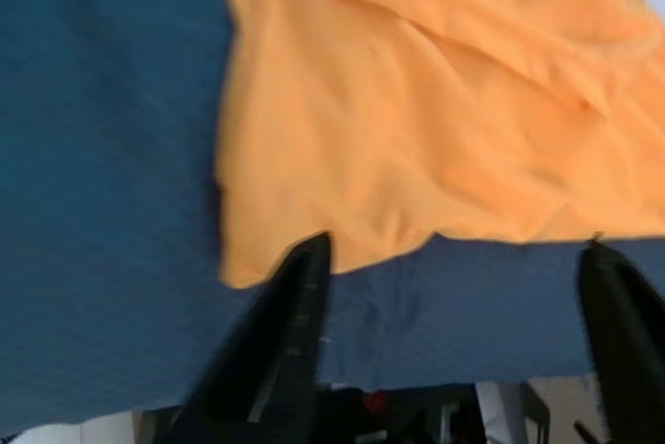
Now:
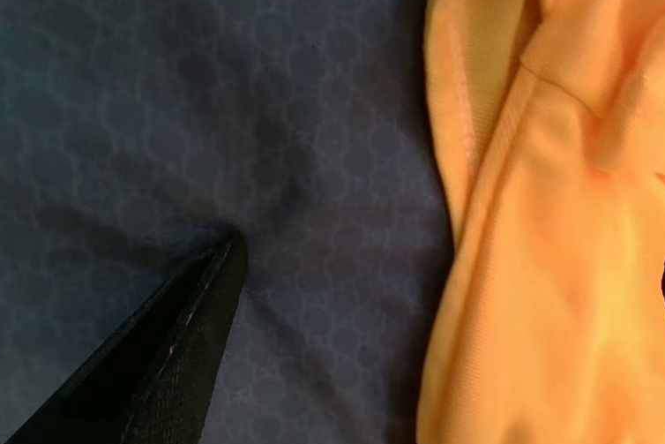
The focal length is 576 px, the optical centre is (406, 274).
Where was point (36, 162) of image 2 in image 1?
out of view
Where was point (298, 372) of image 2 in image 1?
[114, 99]
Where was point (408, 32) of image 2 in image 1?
out of view
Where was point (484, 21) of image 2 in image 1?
out of view
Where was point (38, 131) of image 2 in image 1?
out of view
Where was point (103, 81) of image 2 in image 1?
out of view
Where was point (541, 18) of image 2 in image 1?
out of view
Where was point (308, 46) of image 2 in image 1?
out of view
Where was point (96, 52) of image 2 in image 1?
out of view
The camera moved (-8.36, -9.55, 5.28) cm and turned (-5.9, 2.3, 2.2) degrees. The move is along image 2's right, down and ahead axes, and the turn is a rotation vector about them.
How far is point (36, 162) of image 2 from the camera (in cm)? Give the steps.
Match in image 1: out of view, so can't triangulate
Estimated depth: about 9.1 cm
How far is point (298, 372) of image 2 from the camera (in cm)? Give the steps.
Match in image 1: (114, 99)
Lens distortion: small
Without the rotation = (114, 99) rotated by (5.9, -2.3, -2.2) degrees = (64, 40)
Shift in y = 40 - 372 = -332 px
Pixels from centre = 40 - 274 = -234 px
Depth = (focal length * move down - pixels from centre * move ahead) / shift = (576 * (-9.55) - (-234) * 5.28) / (-332) = (-5500.8 - (-1235.52)) / (-332) = -4265.28 / (-332) = 12.8 cm
